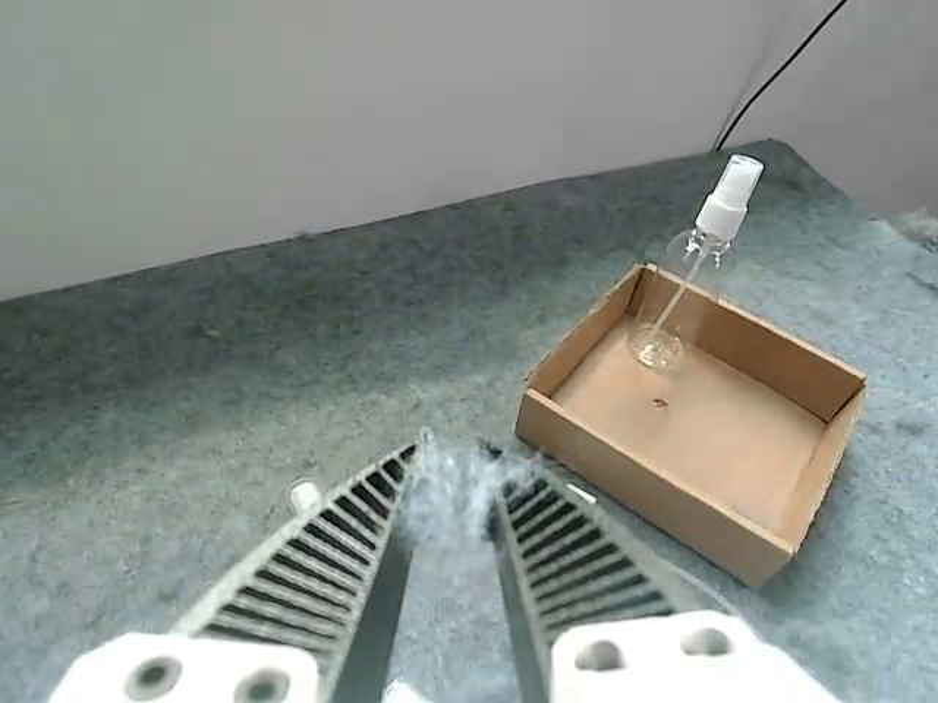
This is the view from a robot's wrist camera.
### Please work out how wide the cardboard box is.
159 mm.

